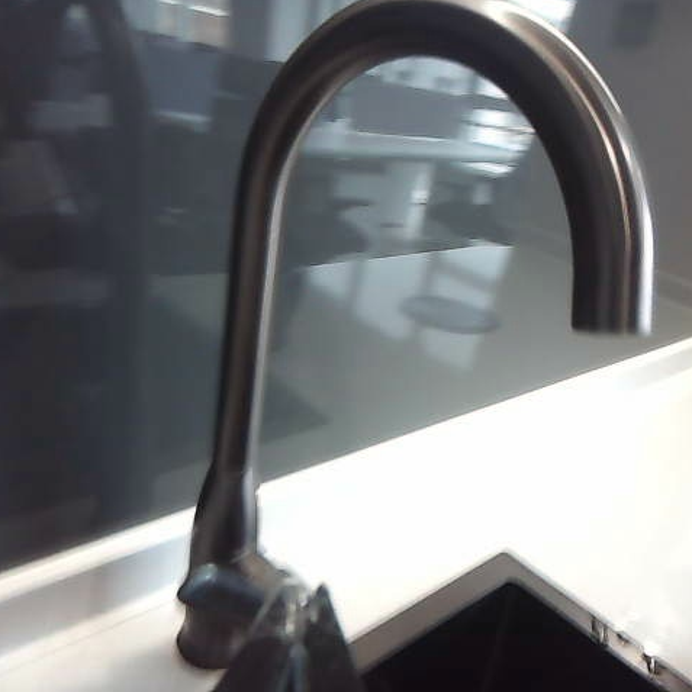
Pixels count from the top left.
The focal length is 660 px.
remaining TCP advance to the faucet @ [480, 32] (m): 0.169
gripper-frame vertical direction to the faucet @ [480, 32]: up
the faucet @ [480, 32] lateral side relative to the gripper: right
